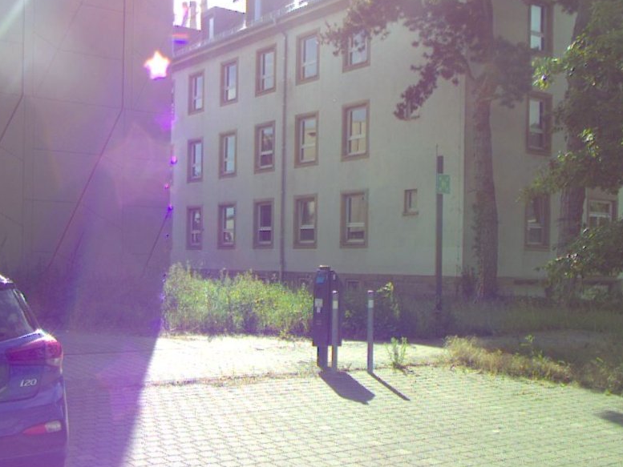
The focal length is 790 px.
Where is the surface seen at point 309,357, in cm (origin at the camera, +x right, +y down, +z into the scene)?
(-5, 171, 1143)

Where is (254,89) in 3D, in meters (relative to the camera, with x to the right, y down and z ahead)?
(-2.76, -6.54, 37.58)

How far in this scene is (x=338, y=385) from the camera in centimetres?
965

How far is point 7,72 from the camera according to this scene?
709 inches

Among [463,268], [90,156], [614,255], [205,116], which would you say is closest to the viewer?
[614,255]

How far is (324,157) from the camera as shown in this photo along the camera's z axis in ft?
112

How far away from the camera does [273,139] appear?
36.5m

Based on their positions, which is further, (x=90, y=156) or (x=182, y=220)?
(x=182, y=220)

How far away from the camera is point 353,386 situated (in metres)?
9.57

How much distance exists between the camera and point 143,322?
14355 mm

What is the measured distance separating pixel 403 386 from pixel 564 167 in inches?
214

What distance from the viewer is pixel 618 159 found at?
555 inches

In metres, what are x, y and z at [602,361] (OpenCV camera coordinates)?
(3.90, 1.70, 11.72)

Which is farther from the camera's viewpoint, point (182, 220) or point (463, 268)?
point (182, 220)

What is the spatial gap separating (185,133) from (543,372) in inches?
1295

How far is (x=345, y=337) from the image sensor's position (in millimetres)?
14230

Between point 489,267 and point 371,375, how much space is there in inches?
789

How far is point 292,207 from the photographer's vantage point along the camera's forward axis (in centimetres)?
3536

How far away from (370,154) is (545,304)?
1266 cm

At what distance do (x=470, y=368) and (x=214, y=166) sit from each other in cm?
2970

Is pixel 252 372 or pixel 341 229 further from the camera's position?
pixel 341 229

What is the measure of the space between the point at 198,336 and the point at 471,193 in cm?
1356

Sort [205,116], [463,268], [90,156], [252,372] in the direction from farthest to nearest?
[205,116]
[463,268]
[90,156]
[252,372]
